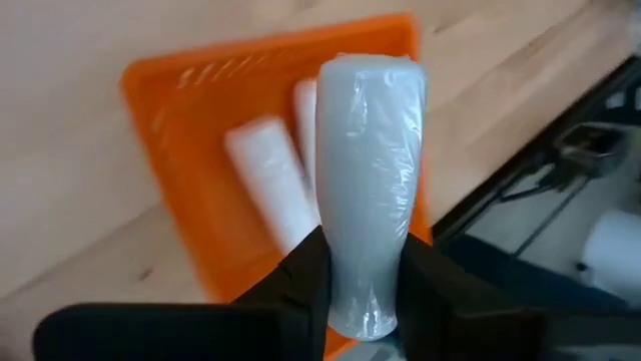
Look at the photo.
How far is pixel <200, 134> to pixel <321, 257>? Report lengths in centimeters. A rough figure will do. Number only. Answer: 11
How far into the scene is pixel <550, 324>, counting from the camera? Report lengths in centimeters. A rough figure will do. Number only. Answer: 4
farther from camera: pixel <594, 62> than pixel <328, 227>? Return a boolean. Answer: True
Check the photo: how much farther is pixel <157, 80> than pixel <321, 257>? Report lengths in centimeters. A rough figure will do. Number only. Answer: 7
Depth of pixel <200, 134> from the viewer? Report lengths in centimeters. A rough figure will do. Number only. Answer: 17
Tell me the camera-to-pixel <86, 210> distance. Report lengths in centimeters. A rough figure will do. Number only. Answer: 15
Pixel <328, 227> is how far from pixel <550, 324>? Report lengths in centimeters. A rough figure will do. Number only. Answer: 6
